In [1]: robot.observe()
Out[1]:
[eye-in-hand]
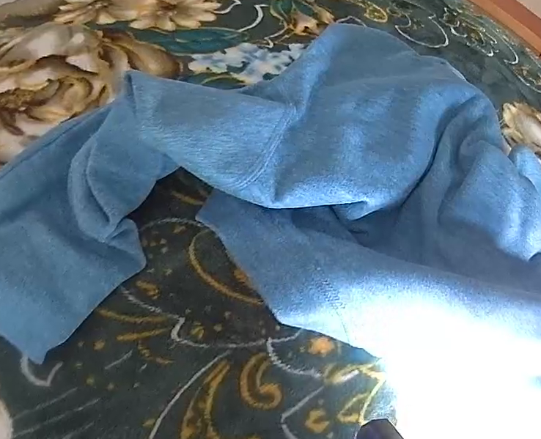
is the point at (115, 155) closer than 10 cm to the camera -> No
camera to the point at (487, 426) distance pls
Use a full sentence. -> The distance between the lens and the point at (487, 426) is 23.2 cm.
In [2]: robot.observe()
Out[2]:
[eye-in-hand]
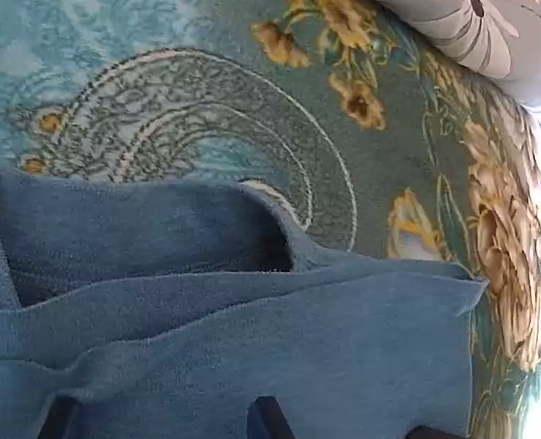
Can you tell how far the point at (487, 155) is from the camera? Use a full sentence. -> The depth of the point at (487, 155) is 35.6 cm.
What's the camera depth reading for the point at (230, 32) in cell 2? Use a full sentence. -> From the lens, the point at (230, 32) in cell 2 is about 18.2 cm away.
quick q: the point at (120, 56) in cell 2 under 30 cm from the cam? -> Yes
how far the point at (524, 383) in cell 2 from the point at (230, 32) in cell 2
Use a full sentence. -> As the crow flies, the point at (524, 383) in cell 2 to the point at (230, 32) in cell 2 is 37.3 cm.
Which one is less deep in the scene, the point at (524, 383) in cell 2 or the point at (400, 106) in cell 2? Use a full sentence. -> Looking at the point at (524, 383) in cell 2 and the point at (400, 106) in cell 2, what sits nearer the lens is the point at (400, 106) in cell 2.
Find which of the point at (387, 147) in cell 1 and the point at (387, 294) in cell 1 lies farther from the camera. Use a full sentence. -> Seen from the camera, of the point at (387, 147) in cell 1 and the point at (387, 294) in cell 1 the further one is the point at (387, 147) in cell 1.
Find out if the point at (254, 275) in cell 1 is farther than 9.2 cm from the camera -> Yes
